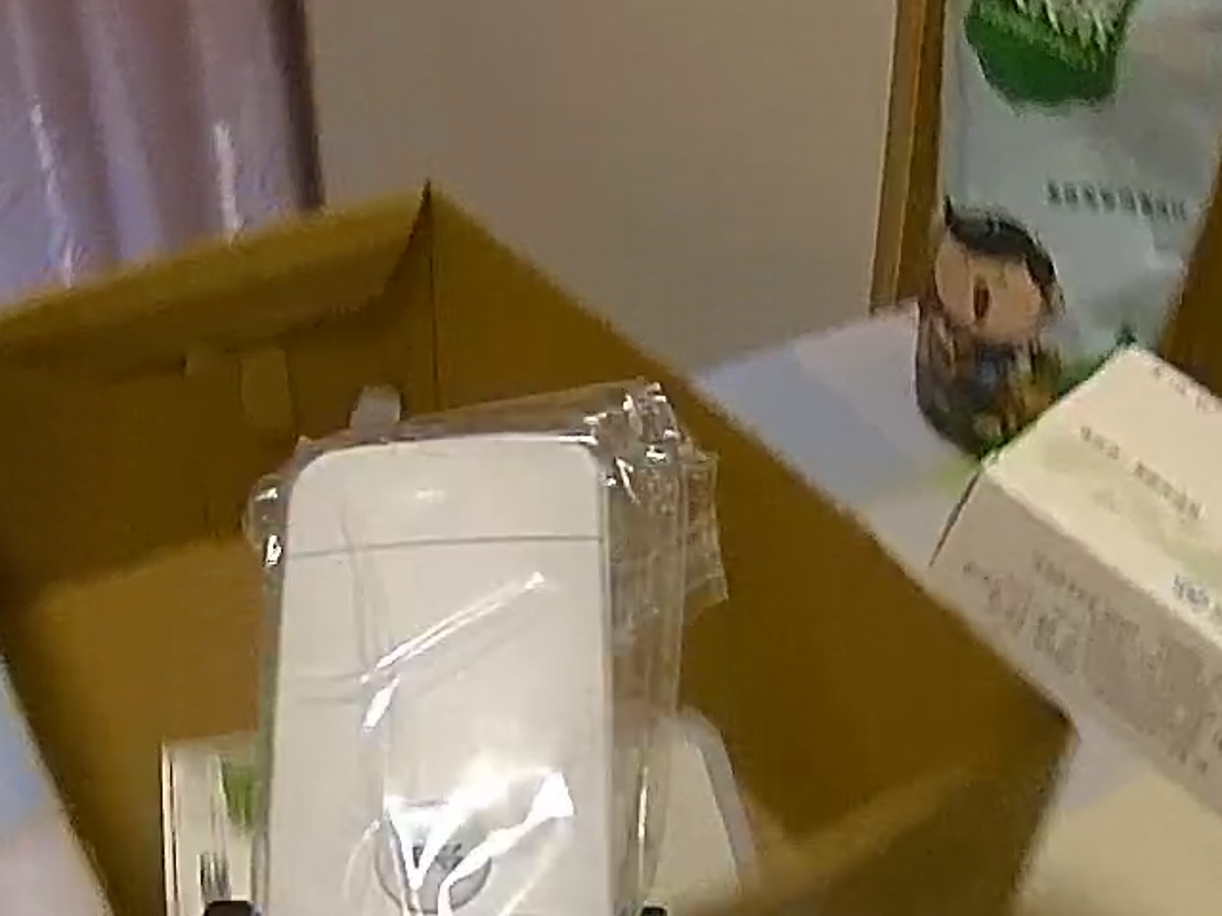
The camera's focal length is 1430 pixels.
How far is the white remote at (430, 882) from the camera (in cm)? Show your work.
Real size ≈ 3.5 cm
Opposite edges: (262, 882), (614, 882)
Apparent size = 614 − 262 = 352 px
Distance from the camera = focal length × real size ÷ apparent size = 1430 × 3.5 ÷ 352 = 14.2 cm
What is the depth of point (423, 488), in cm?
16.2
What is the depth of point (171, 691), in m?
0.51
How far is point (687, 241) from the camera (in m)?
0.87
